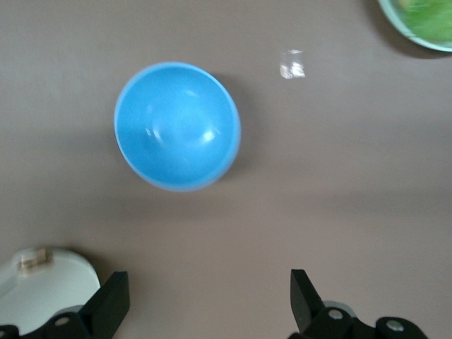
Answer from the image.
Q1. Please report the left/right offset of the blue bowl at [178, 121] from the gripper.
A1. Just about 0.054m to the left.

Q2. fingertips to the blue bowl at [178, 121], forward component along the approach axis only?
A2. Approximately 0.197m.

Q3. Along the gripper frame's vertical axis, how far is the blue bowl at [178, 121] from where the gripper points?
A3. Go 0.110m up.

